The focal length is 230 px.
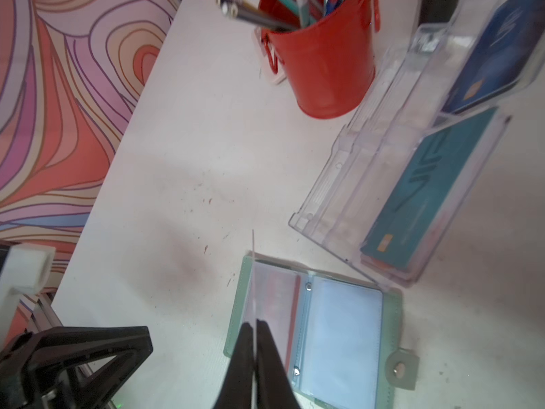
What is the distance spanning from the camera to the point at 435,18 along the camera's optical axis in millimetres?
209

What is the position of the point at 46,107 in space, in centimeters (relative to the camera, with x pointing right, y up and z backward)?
(-42.3, 17.0, -38.7)

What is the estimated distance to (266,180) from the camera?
0.964 feet

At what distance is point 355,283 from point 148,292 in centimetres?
28.4

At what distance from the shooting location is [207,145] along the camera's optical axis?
0.355 m

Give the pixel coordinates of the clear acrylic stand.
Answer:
(362, 170)

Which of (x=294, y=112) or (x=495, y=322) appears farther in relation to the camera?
(x=294, y=112)

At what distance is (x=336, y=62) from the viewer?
21.0 centimetres

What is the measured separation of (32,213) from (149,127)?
27.6 cm

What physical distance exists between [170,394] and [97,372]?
125mm

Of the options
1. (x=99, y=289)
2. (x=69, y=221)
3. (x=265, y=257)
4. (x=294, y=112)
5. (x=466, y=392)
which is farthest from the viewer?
(x=69, y=221)

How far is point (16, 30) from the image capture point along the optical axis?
1.101 ft

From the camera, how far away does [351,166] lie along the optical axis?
255 millimetres

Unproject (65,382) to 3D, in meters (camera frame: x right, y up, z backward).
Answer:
(-0.150, -0.121, -0.151)

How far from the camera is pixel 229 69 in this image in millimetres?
384

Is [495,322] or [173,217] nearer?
[495,322]

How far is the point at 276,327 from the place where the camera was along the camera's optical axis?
0.782 ft

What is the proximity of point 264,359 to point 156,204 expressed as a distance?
1.172ft
